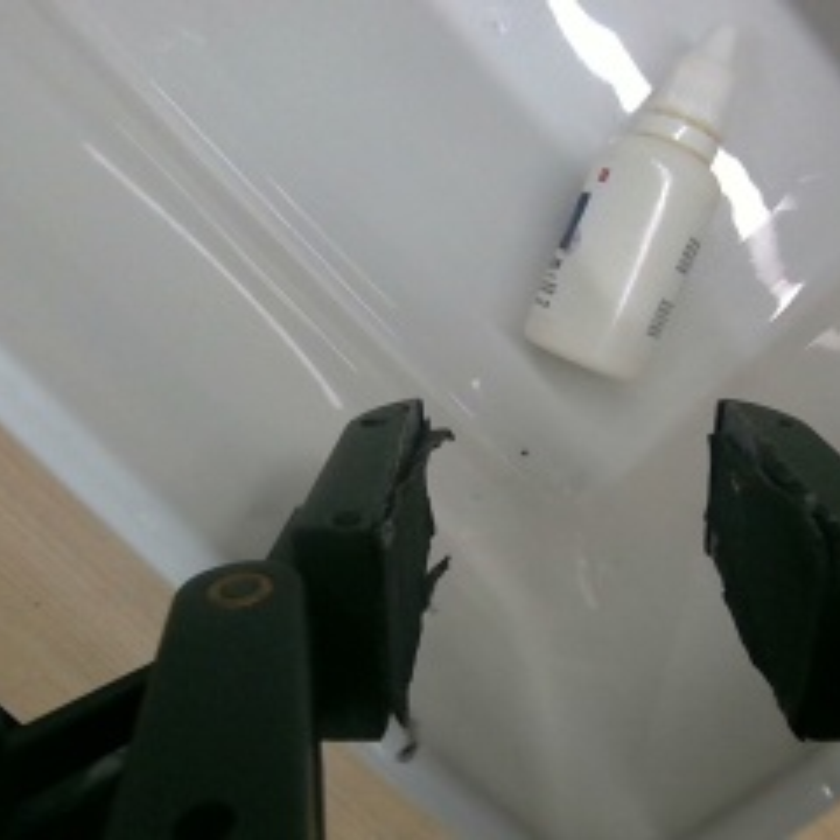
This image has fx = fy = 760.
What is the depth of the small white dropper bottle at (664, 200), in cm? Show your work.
Real span ~ 2.8 cm
Opposite edges: (595, 169), (709, 221)
Apparent span = sqrt((709 - 595)**2 + (221 - 169)**2) = 125 px
Distance from the camera = focal length * real span / apparent span = 760 * 2.8 / 125 = 17.0 cm
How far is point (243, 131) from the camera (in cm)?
19.3
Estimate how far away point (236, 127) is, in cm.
19.3
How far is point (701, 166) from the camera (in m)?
0.169
